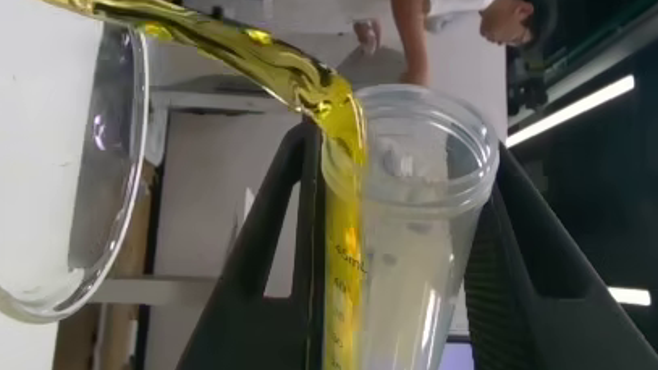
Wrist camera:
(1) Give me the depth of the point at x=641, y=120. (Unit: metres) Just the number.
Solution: 3.61
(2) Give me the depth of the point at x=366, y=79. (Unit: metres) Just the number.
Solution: 1.93
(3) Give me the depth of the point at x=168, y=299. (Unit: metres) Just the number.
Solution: 1.49
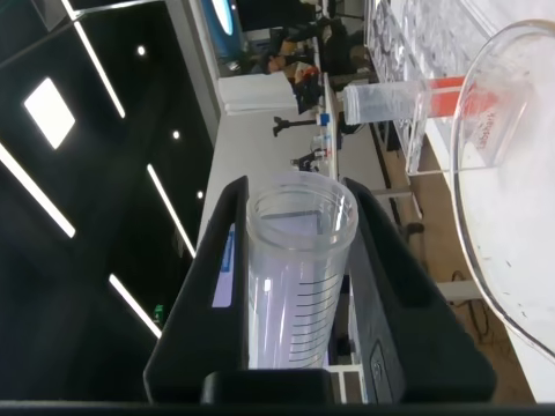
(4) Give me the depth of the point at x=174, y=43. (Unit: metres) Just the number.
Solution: 6.42
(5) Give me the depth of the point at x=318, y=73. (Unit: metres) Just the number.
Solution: 3.25
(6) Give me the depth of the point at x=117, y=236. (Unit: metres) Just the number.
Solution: 4.98
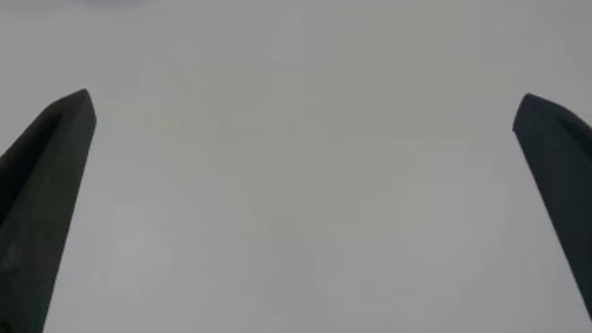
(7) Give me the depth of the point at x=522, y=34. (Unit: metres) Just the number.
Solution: 0.40
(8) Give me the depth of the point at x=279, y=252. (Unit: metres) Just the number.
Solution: 0.27
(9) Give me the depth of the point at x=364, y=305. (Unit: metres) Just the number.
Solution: 0.25
